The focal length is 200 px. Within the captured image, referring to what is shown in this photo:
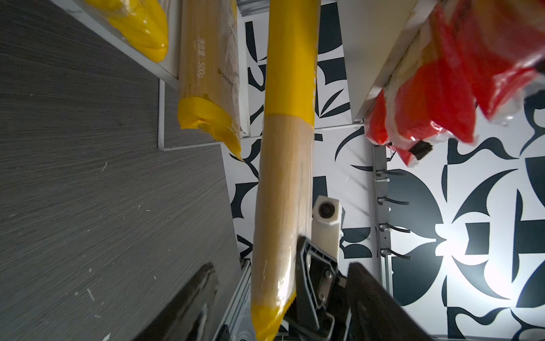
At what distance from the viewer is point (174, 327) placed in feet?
0.21

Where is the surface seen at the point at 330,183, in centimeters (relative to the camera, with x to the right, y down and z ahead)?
(18.1, 3.7, 61.2)

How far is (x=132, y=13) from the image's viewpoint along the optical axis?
0.320ft

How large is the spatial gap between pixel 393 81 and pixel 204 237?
45.2cm

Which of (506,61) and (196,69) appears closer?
(506,61)

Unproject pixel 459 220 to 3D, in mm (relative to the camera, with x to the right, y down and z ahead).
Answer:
(541, 135, 565)

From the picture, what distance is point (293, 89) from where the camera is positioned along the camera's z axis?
0.14m

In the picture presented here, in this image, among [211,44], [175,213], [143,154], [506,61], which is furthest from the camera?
[175,213]

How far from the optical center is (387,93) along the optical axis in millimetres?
173

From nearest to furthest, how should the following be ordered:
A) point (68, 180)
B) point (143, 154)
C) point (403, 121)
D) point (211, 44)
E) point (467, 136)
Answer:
1. point (467, 136)
2. point (403, 121)
3. point (211, 44)
4. point (68, 180)
5. point (143, 154)

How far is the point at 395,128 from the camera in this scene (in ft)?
0.48

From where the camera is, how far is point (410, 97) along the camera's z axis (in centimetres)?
12.4

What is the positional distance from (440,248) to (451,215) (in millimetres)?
101

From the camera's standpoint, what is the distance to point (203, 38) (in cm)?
15.8

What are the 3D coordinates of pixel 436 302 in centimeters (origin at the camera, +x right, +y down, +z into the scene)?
(51.6, 38.4, 62.8)

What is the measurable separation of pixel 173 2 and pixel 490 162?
0.77 metres

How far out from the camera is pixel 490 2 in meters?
0.07

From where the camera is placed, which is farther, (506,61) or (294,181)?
(294,181)

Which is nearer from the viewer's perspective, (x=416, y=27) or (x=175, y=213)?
(x=416, y=27)

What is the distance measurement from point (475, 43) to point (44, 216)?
0.34 meters

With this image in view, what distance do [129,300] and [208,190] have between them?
245mm

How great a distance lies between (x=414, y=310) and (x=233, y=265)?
59.1cm

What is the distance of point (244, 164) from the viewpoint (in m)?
0.65
